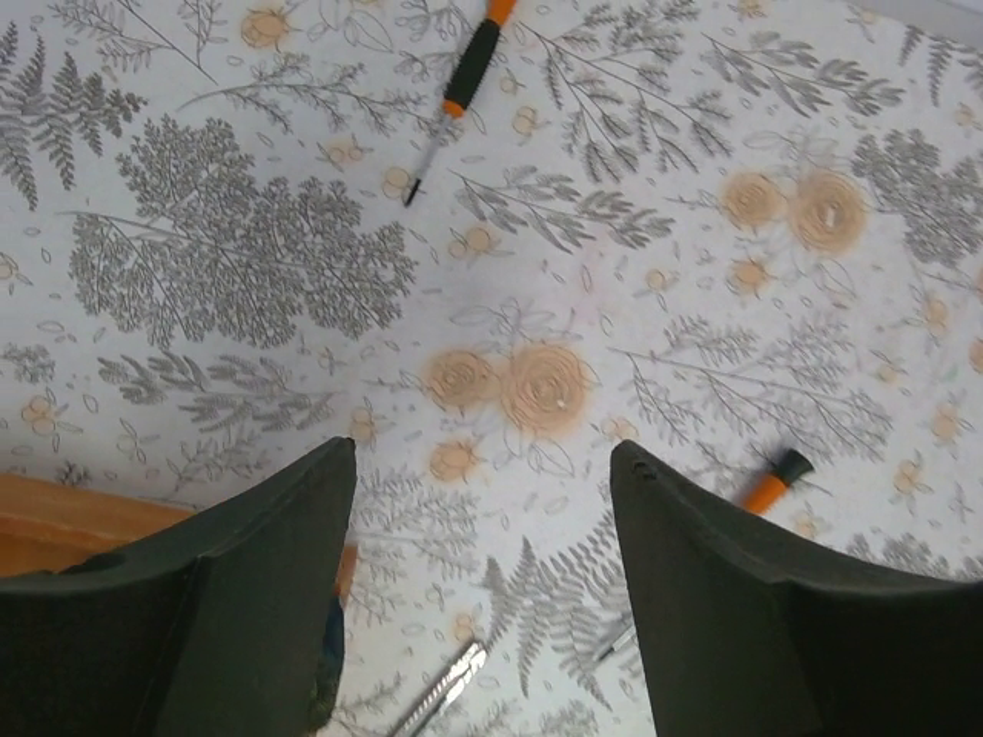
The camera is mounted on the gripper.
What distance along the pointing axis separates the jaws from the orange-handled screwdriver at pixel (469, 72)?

20.2 cm

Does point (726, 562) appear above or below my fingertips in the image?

below

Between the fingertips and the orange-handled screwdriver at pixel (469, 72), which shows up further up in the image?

the orange-handled screwdriver at pixel (469, 72)

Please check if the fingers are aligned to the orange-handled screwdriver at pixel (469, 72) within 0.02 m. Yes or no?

yes

